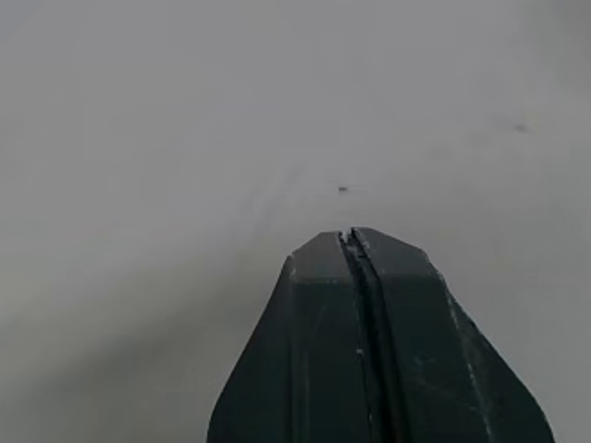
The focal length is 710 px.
Prompt: Tell which is farther away: the spot at pixel <372, 168> or the spot at pixel <372, 391>.
Response: spot at pixel <372, 168>

Prompt: How far is the spot at pixel <209, 240> from where the picture was taken? Measure in mm. Just the number.
Response: 151

Prompt: Find the depth of the spot at pixel <386, 206>. Measure in mm. Just the number.
Response: 148

Prompt: Range to the spot at pixel <227, 263>? Measure in mm. Just the number.
Response: 146

